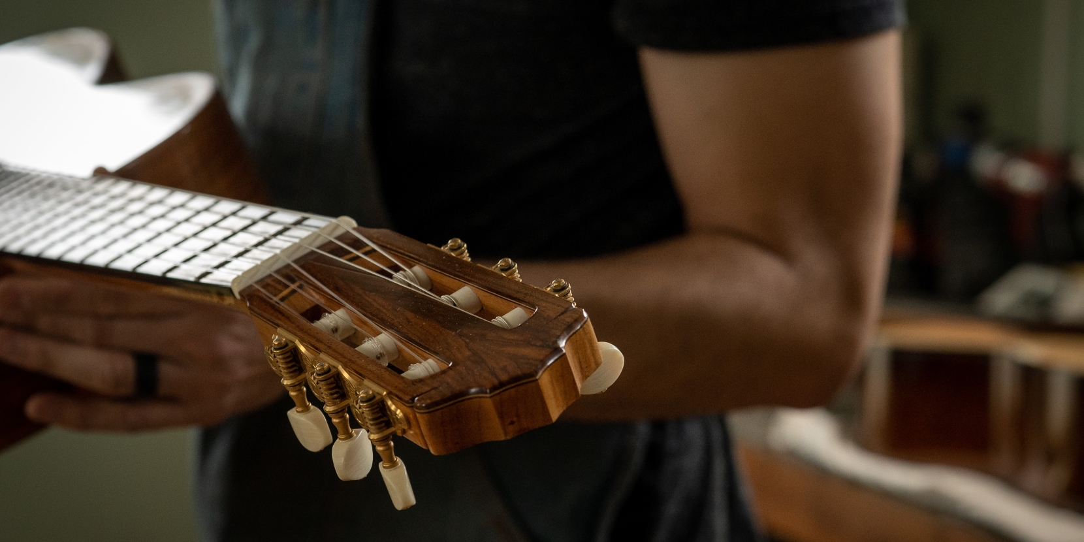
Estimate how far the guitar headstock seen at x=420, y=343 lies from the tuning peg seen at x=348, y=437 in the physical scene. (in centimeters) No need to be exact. 4
